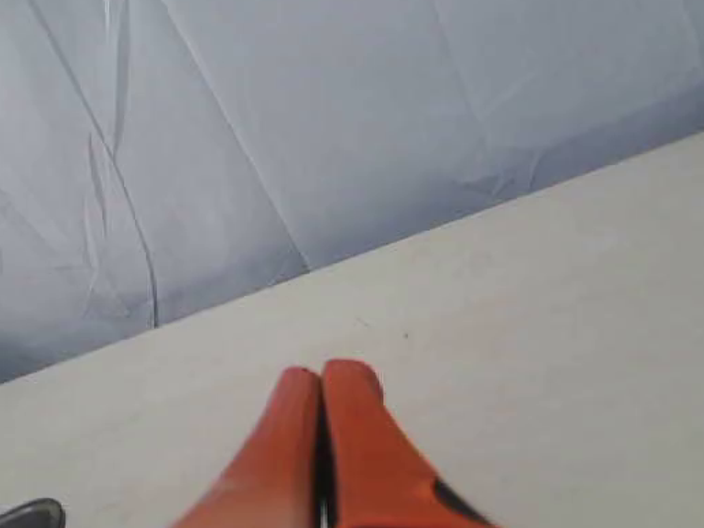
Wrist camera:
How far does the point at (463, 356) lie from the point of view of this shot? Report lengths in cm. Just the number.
51.3
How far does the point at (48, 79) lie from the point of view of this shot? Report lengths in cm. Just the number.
71.3
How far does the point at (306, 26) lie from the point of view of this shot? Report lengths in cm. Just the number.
67.2
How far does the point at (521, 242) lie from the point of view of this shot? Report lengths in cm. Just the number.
62.5
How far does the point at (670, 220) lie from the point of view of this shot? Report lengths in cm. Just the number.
56.2
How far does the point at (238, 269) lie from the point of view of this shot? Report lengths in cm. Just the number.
83.1
